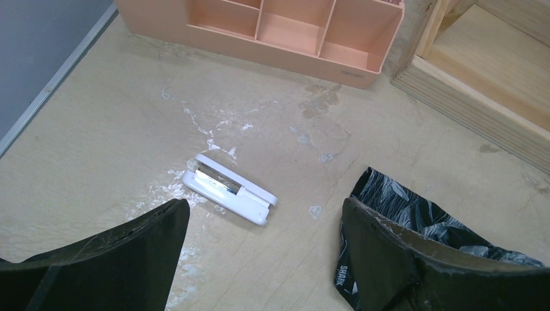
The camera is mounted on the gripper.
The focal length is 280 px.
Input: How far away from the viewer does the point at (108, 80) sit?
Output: 33.6 cm
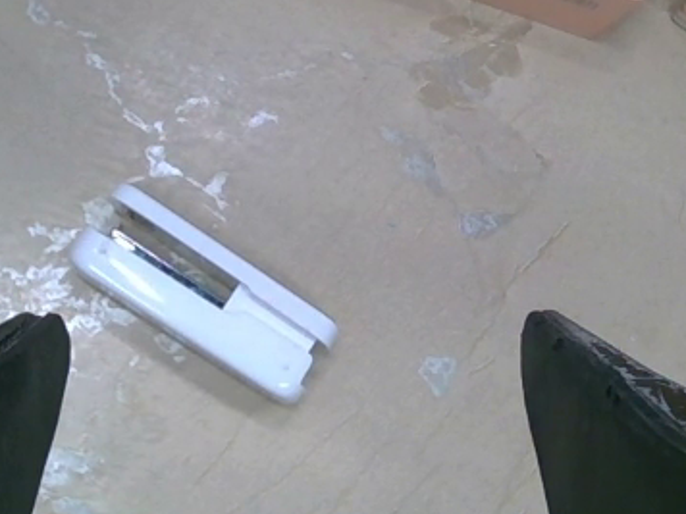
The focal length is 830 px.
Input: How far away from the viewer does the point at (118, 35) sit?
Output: 35.4 cm
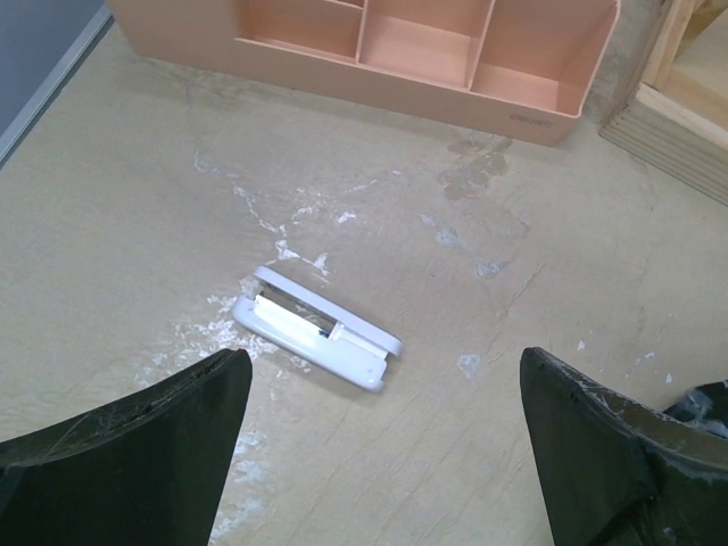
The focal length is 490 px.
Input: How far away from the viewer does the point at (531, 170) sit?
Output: 36.9 cm
